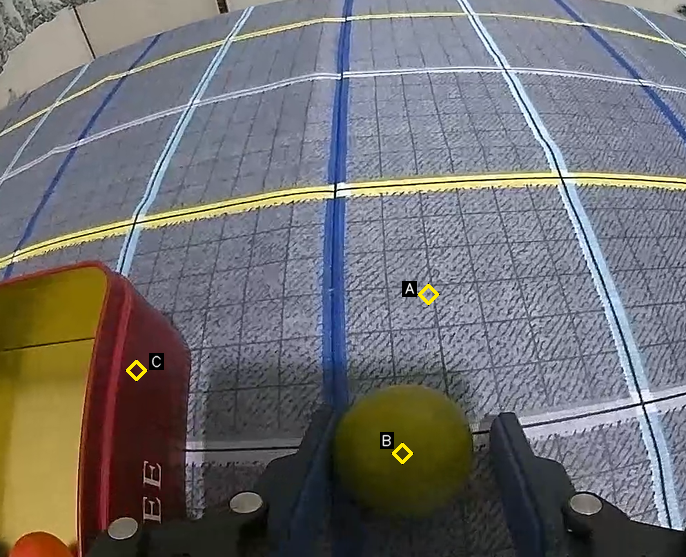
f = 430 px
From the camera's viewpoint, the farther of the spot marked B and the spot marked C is the spot marked C.
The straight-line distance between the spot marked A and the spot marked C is 10.0cm.
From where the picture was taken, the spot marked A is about 14.9cm away.
